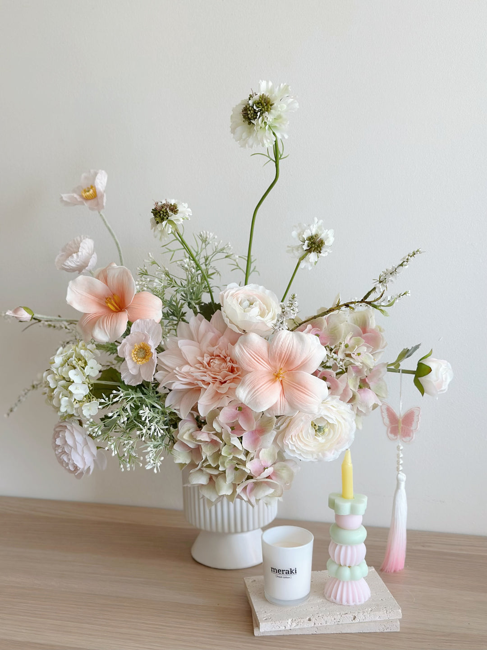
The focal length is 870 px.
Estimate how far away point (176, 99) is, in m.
1.155
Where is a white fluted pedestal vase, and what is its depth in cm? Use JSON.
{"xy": [227, 530], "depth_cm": 104.0}
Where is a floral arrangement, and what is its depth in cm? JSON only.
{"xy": [214, 348], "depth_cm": 94.5}
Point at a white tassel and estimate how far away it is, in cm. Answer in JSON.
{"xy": [397, 524], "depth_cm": 104.8}
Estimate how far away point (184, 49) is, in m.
1.143
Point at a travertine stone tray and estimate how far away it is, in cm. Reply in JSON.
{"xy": [324, 610], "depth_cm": 94.7}
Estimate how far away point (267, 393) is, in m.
0.887
